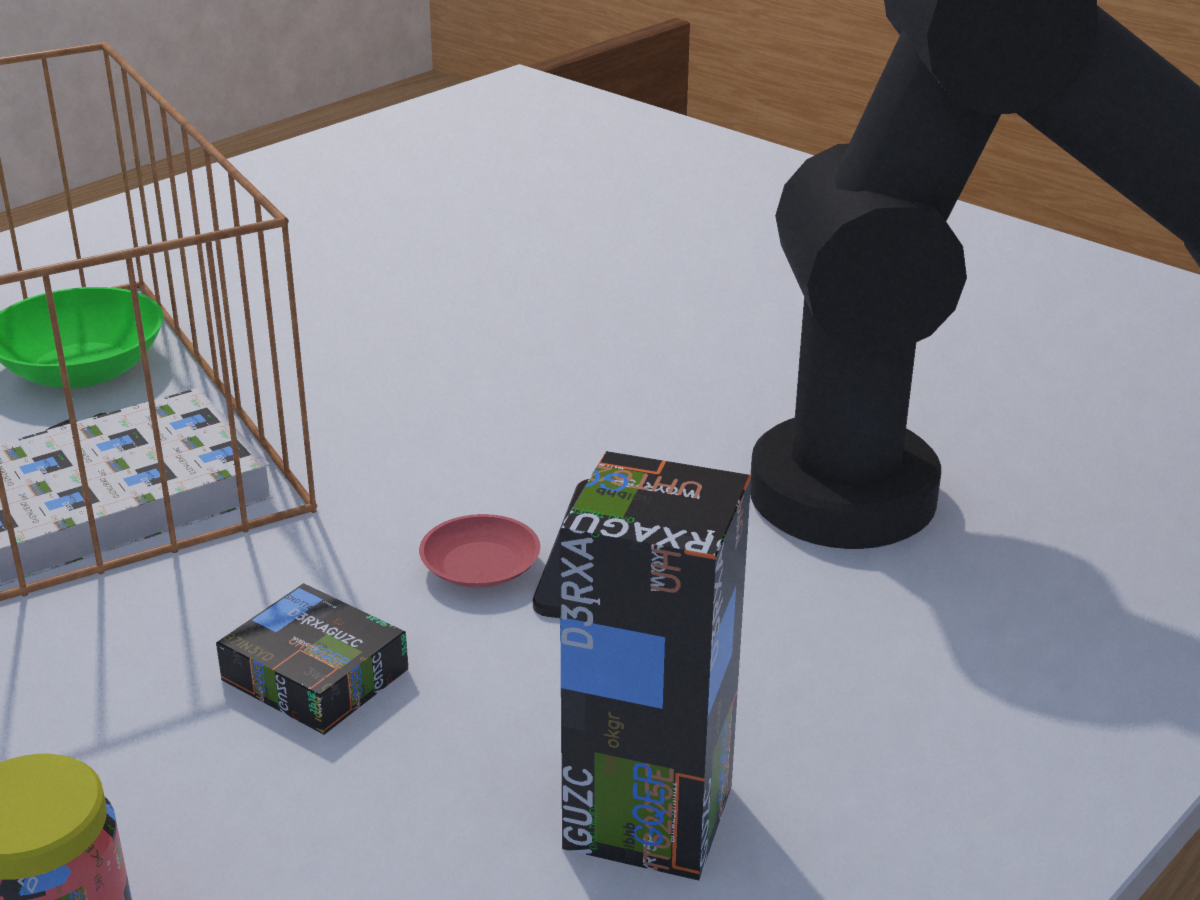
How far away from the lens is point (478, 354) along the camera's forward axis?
51.01 inches

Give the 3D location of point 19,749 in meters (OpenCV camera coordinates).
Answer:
(-0.319, 0.165, 0.897)

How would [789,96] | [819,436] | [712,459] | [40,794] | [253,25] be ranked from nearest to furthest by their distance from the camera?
[40,794]
[819,436]
[712,459]
[789,96]
[253,25]

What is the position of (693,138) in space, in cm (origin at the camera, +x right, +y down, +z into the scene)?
(9.8, -32.7, 171.1)

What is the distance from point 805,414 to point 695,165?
641mm

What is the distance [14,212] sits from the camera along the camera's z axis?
3249 mm

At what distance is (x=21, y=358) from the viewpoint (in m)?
1.26

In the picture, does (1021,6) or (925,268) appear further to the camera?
(925,268)

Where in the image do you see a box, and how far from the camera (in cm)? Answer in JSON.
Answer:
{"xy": [650, 659], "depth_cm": 75.4}

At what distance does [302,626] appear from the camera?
94.5cm

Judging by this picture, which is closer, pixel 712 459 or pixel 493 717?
pixel 493 717

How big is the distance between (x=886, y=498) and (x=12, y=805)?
1.878 feet

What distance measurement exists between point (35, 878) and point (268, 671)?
0.755 feet

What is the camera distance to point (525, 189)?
1589mm

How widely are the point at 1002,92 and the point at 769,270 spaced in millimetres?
521

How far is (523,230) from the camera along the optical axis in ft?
4.93

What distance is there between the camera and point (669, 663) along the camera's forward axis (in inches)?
29.58

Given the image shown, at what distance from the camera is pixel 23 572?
3.390ft
